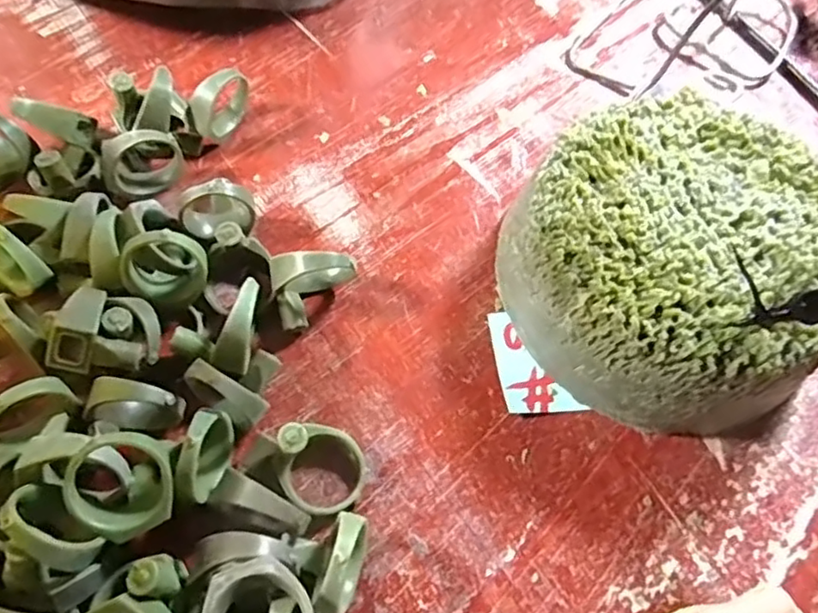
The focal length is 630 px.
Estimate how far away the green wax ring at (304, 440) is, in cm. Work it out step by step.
Edges: (319, 423), (319, 516)
Physical size ≈ 2.7 cm
Size in pixels = 516 − 423 = 93 px
Distance from the camera = focal length × physical size ÷ size in pixels = 630 × 2.7 ÷ 93 = 18.3 cm
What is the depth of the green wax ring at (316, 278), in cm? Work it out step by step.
Edges: (269, 275), (356, 275)
Physical size ≈ 2.9 cm
Size in pixels = 356 − 269 = 87 px
Distance from the camera = focal length × physical size ÷ size in pixels = 630 × 2.9 ÷ 87 = 21.0 cm
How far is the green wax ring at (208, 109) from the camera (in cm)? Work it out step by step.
Edges: (219, 70), (219, 143)
Physical size ≈ 2.8 cm
Size in pixels = 143 − 70 = 73 px
Distance from the camera = focal length × physical size ÷ size in pixels = 630 × 2.8 ÷ 73 = 24.2 cm
